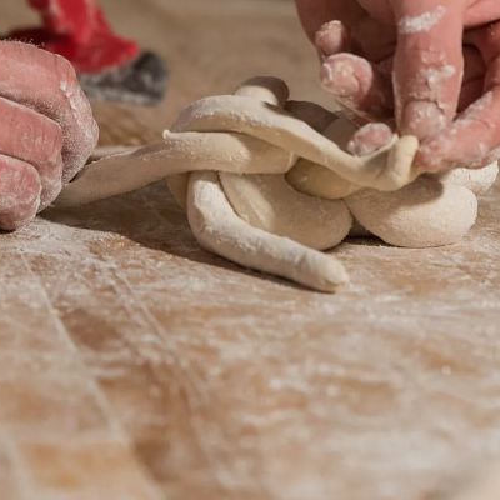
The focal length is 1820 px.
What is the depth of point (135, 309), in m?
0.965
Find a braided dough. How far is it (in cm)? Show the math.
Pixel: (286, 183)
Edges: (91, 164), (474, 209)
Apparent size = √((474 - 91)² + (209 - 164)²) = 386 px
Physical size ≈ 22.0 cm
Depth = focal length · physical size / apparent size = 1820 · 22.0 / 386 = 103.7 cm
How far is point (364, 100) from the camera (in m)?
1.026
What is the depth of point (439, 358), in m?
0.921
